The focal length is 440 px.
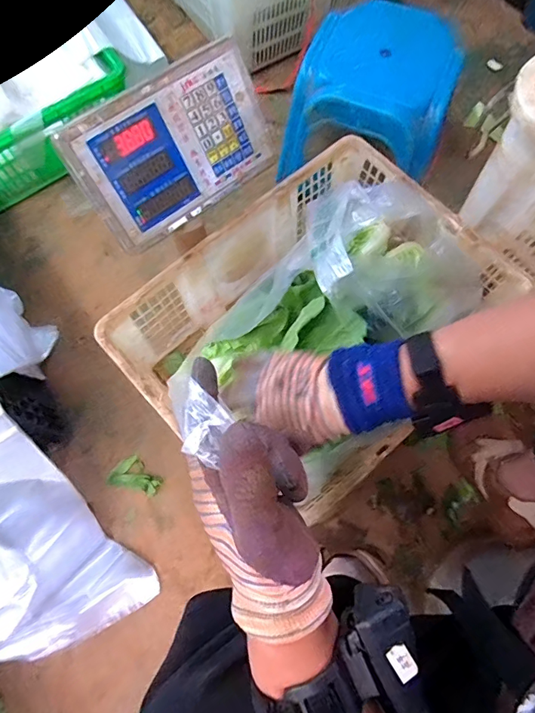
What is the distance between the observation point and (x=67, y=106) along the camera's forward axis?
80.9 centimetres

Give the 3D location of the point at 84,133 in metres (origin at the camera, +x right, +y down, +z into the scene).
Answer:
(-0.190, -0.232, 0.454)

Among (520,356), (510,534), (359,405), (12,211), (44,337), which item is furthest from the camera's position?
(12,211)

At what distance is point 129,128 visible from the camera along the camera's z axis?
47.6cm

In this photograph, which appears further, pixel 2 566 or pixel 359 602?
pixel 2 566

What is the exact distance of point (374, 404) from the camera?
0.362 meters

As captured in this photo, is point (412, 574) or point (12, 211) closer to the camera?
point (412, 574)

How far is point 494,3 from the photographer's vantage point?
3.469 feet

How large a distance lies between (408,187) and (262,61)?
1.999ft

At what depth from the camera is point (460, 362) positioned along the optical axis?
0.343 metres

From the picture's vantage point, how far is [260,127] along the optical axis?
21.70 inches

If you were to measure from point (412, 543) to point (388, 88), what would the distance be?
0.720 meters

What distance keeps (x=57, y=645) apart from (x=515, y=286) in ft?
2.662

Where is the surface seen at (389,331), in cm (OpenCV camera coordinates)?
(12.9, -2.7, 46.0)

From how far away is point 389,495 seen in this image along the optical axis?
0.730 metres

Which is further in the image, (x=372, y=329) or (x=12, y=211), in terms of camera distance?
(x=12, y=211)

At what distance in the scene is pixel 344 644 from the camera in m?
0.258

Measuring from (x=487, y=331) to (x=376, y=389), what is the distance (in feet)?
0.310

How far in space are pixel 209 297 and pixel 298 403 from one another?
318 millimetres

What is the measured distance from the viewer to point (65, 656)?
64.8cm

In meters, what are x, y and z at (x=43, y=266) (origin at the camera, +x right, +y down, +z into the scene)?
(-0.437, -0.175, 0.851)

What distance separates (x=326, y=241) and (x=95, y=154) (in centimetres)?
26.7

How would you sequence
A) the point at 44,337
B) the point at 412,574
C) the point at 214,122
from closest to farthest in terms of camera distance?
the point at 214,122 → the point at 412,574 → the point at 44,337
